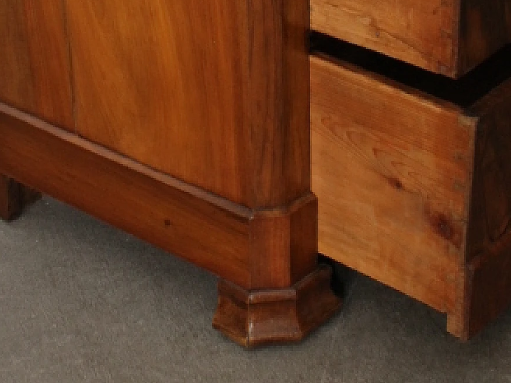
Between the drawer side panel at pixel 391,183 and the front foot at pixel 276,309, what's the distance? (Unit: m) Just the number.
0.2

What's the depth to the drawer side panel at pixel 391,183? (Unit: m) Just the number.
2.2

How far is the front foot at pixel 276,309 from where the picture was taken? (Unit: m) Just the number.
2.3

